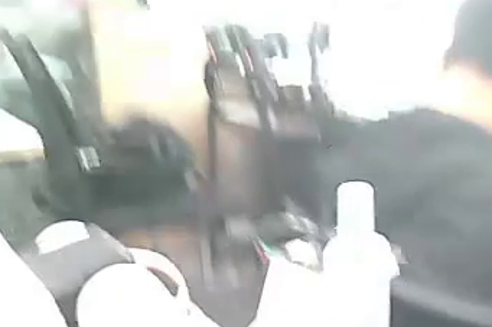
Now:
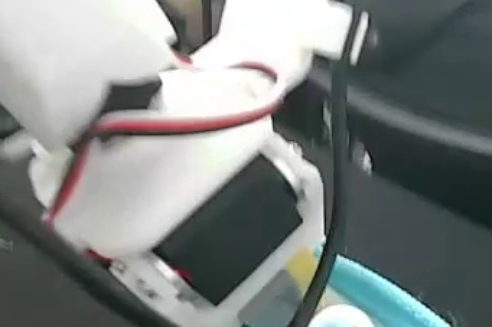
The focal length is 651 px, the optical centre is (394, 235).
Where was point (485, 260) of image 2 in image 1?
out of view
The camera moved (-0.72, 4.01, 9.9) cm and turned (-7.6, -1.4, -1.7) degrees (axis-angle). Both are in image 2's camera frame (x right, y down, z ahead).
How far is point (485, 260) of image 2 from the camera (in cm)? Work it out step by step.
In image 1: out of view, so can't triangulate
Depth: about 50.1 cm
